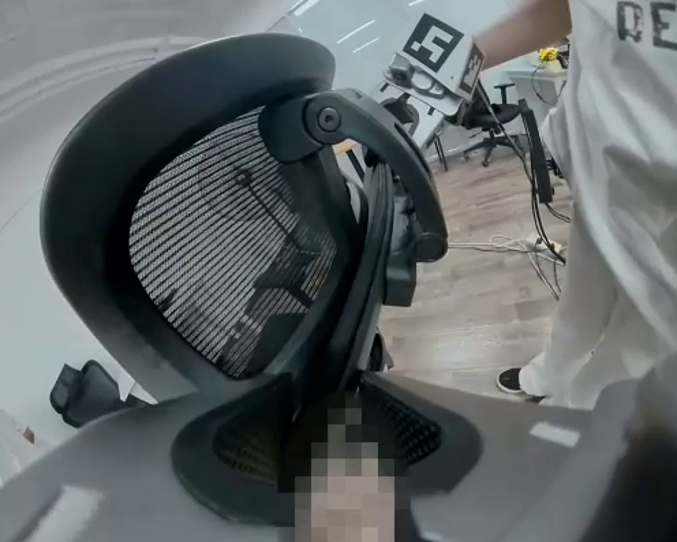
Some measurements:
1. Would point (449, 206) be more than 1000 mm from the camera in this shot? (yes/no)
yes
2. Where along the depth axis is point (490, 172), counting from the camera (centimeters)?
Approximately 160.6 cm.
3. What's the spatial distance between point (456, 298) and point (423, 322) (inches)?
Roughly 8.9 in in a straight line.
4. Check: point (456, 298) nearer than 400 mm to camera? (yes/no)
no
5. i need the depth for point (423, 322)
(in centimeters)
Around 104.3 cm.
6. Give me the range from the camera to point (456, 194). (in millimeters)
Roughly 1639 mm from the viewpoint.
